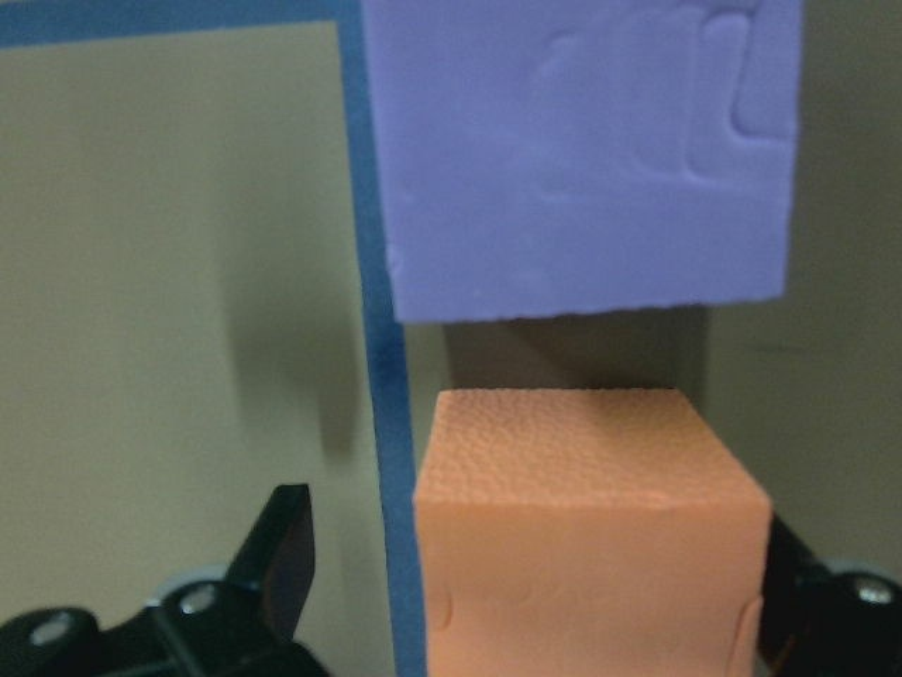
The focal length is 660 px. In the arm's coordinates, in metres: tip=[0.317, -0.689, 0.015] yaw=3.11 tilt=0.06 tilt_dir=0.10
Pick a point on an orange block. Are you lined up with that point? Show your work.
Orange block: at (594, 529)
Spot straight below the gripper: (509, 496)
Error right in the image ≈ 0.014 m
Error up in the image ≈ 0.016 m (measured in the arm's xy plane; from this camera angle, the point appears below the landing spot)
Image right, in the arm's axes = (cos(yaw), sin(yaw)) = (cos(3.11), sin(3.11)) = (-1.000, 0.032)
Image up, in the arm's axes = (-sin(yaw), cos(yaw)) = (-0.032, -1.000)
Move = error right × image right + error up × image up = 0.014 × (-1.000, 0.032) + 0.016 × (-0.032, -1.000) = (-0.015, -0.016) m
Target = tip + move = (0.317, -0.689) + (-0.015, -0.016) = (0.302, -0.705) m
Length of the move = √((-0.015)² + (-0.016)²) = 0.022 m
Lined up (within 0.02 m)? 0.022 ≥ 0.02, so no
